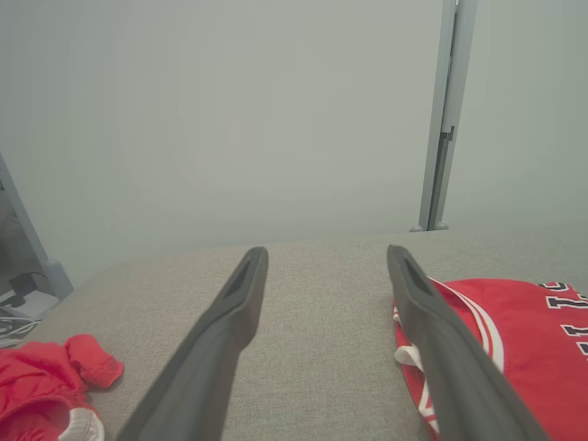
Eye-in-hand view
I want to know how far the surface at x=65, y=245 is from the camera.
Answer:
Close to 793 mm.
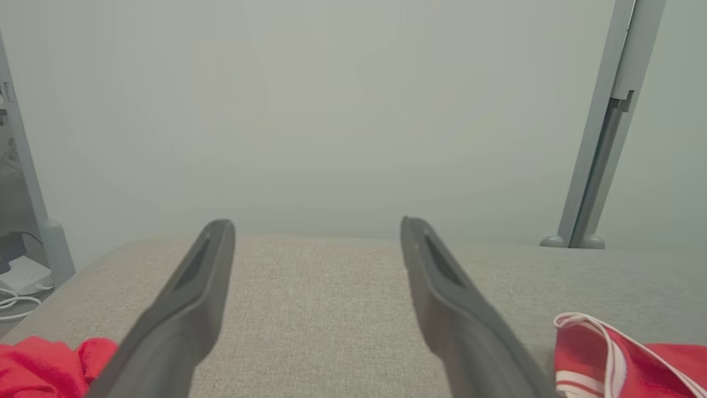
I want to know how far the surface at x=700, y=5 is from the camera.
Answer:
Close to 628 mm.
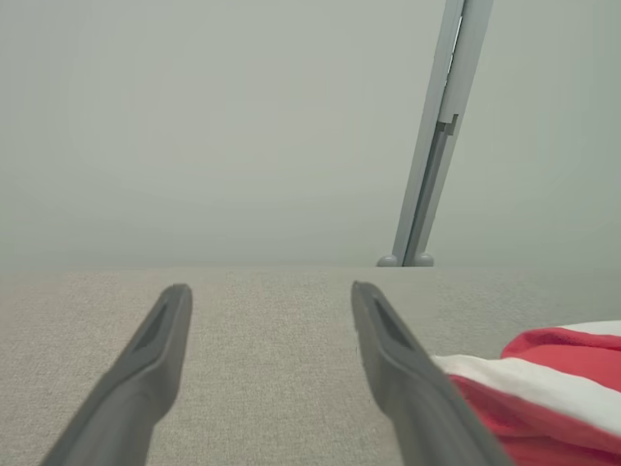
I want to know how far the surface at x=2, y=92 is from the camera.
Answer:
Close to 537 mm.
